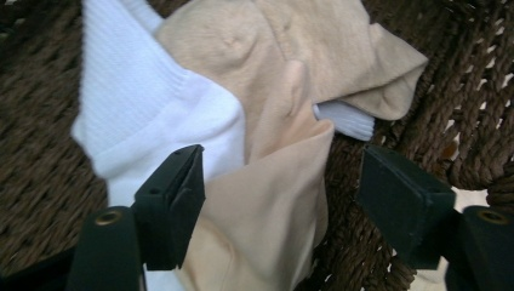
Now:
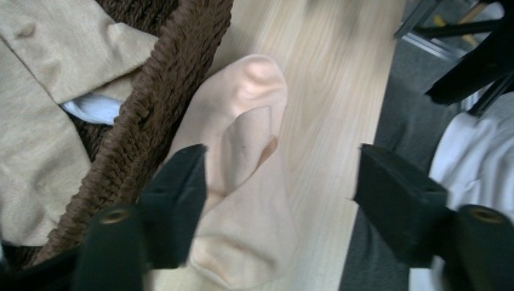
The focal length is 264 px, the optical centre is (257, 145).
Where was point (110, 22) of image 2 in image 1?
[369, 22]
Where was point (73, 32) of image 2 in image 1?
[338, 30]
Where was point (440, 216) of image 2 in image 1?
on the gripper
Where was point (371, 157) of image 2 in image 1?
on the gripper
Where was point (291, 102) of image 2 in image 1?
hidden
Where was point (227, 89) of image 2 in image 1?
hidden
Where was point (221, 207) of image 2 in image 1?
hidden
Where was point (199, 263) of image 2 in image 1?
out of view
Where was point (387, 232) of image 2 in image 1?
on the gripper
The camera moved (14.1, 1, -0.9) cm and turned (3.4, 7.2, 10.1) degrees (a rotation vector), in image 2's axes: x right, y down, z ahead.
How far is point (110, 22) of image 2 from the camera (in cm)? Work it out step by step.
Match in image 1: (369, 22)
Lens distortion: small
With the camera's turn undone = (369, 22) rotated by (-3.4, -7.2, -10.1) degrees = (309, 31)
Parallax in x = 309 − 110 = 199 px
Pixels from centre = 309 − 257 = 52 px
Depth = (focal length × move right − pixels from centre × move ahead) ÷ parallax = (264 × 14.1 − 52 × (-0.9)) ÷ 199 = (3722.4 − (-46.8)) ÷ 199 = 3769.2 ÷ 199 = 18.9 cm
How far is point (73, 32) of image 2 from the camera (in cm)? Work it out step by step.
Match in image 1: (338, 30)
Lens distortion: small
With the camera's turn undone = (338, 30) rotated by (-3.4, -7.2, -10.1) degrees = (283, 42)
Parallax in x = 283 − 73 = 210 px
Pixels from centre = 283 − 257 = 26 px
Depth = (focal length × move right − pixels from centre × move ahead) ÷ parallax = (264 × 14.1 − 26 × (-0.9)) ÷ 210 = (3722.4 − (-23.4)) ÷ 210 = 3745.8 ÷ 210 = 17.8 cm
